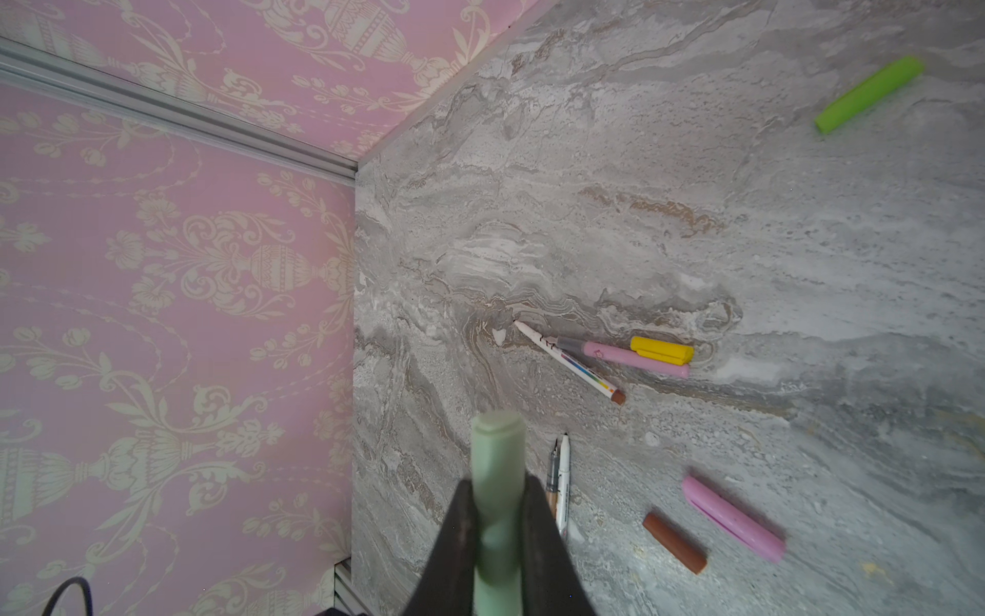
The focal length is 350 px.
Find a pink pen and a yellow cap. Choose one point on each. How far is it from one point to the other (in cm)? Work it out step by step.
Pink pen: at (610, 353), depth ≈ 28.1 cm
Yellow cap: at (665, 351), depth ≈ 25.1 cm
Gap in the image plane ≈ 3.0 cm
Depth gap = 28.1 - 25.1 = 3.0 cm
Distance = √(gap in the image plane² + depth gap²) = √(3.0² + 3.0²) = 4.2 cm
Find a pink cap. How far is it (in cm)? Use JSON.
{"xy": [709, 503], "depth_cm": 22.7}
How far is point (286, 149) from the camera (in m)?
0.641
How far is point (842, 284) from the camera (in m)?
0.197
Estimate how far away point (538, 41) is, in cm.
36.8
